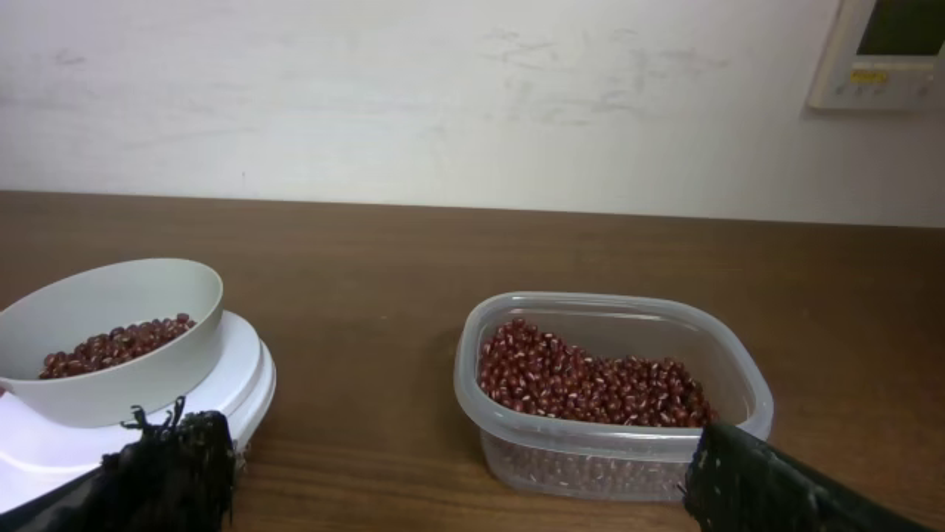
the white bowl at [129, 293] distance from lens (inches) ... 13
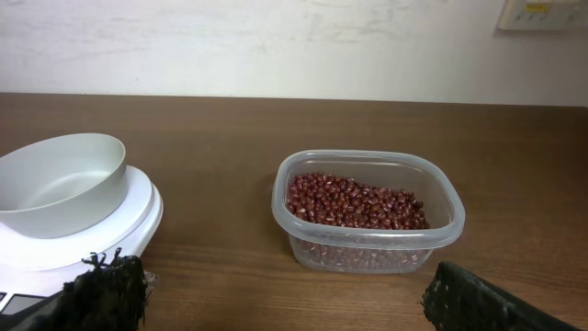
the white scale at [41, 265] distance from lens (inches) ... 10
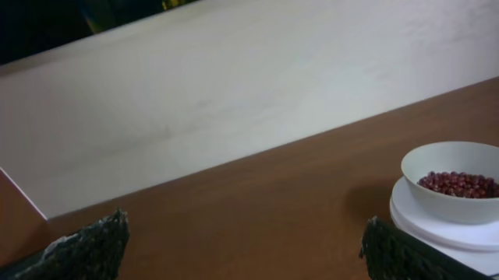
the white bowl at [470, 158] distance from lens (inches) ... 13
